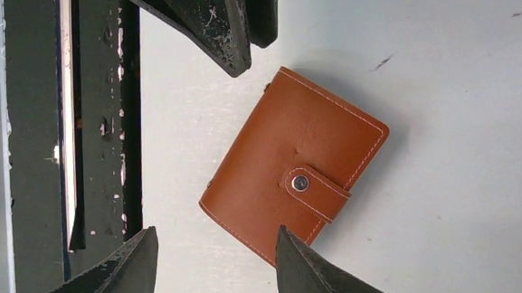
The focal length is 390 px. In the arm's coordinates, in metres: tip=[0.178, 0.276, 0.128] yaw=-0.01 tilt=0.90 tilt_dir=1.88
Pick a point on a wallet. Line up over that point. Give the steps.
Wallet: pixel (308, 143)
Going straight down, the gripper lands at: (272, 214)
Error right in the picture ≈ 0.021 m
Error up in the picture ≈ 0.042 m
Picture right, in the arm's axes = (cos(yaw), sin(yaw)) = (cos(-0.01), sin(-0.01)) = (1.000, -0.010)
Picture up, in the arm's axes = (-sin(yaw), cos(yaw)) = (0.010, 1.000)
Move = error right · picture right + error up · picture up = 0.021 · (1.000, -0.010) + 0.042 · (0.010, 1.000) = (0.021, 0.042) m
Target = tip + move = (0.178, 0.276) + (0.021, 0.042) = (0.199, 0.318) m
Distance to move = √(0.021² + 0.042²) = 0.047 m
Lined up before moving (within 0.02 m)? 0.047 ≥ 0.02, so no
